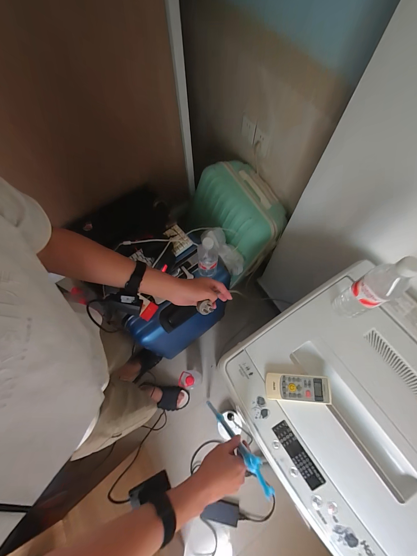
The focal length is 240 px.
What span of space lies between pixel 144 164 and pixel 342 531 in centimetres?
144.6

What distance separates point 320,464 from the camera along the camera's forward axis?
48.3 cm

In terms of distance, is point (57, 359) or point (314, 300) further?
point (314, 300)

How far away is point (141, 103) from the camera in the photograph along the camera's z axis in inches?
37.34

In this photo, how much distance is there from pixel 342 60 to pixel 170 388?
164.2 cm

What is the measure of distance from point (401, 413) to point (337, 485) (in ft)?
0.660

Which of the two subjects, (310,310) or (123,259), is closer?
(123,259)

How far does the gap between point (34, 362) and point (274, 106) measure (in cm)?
102.3

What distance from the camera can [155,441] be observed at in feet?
3.862

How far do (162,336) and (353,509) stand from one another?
0.811 meters

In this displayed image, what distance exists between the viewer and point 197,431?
47.48 inches

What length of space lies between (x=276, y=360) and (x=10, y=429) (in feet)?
1.568

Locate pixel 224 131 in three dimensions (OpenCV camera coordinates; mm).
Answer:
(78, -733, 1191)

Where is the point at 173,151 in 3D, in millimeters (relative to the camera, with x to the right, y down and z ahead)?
(-164, -597, 1122)

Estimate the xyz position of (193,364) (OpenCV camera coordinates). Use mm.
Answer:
(-92, 521, 1426)

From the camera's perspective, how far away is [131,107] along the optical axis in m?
0.997

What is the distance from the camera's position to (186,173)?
121.9 centimetres

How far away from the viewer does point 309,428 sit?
505mm

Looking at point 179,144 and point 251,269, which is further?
point 251,269

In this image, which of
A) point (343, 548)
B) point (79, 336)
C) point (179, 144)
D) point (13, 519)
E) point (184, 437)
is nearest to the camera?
point (13, 519)

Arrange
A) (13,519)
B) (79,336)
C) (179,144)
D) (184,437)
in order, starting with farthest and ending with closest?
1. (184,437)
2. (179,144)
3. (79,336)
4. (13,519)

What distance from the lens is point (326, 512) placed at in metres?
0.463

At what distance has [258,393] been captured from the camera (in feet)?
1.778
